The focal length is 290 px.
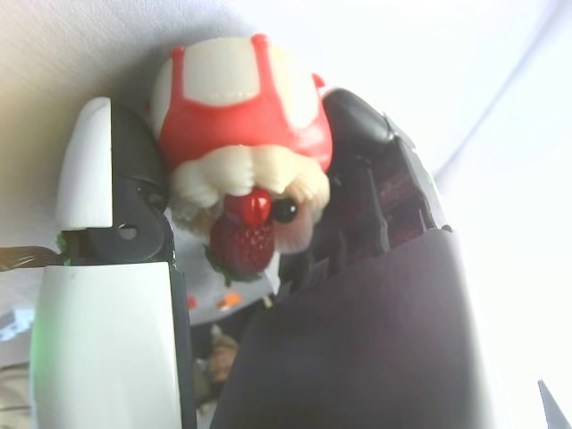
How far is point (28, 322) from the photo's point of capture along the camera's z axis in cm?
22.3
